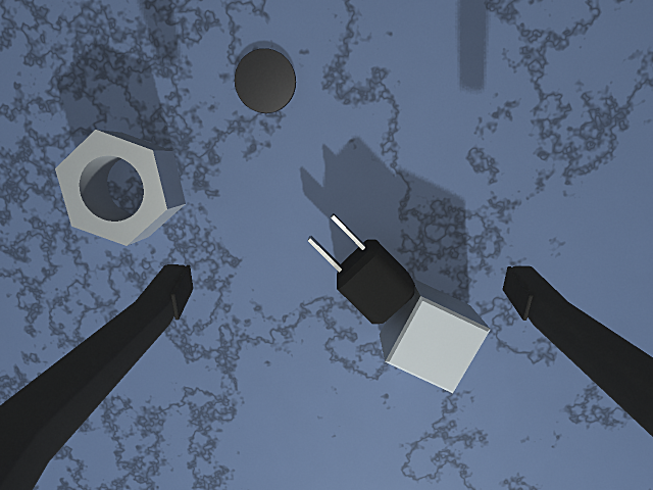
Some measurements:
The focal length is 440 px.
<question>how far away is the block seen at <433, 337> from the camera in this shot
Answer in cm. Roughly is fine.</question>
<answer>Estimated at 17 cm.</answer>
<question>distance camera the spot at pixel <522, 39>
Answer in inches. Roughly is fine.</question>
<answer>I'd say 7 in.</answer>
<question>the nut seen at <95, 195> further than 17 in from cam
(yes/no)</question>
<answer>no</answer>
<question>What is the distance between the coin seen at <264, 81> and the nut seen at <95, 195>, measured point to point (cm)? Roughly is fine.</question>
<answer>approx 8 cm</answer>
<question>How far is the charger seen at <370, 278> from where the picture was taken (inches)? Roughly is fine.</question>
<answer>6 in, roughly.</answer>
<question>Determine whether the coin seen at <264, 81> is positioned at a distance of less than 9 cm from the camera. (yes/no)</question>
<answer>no</answer>
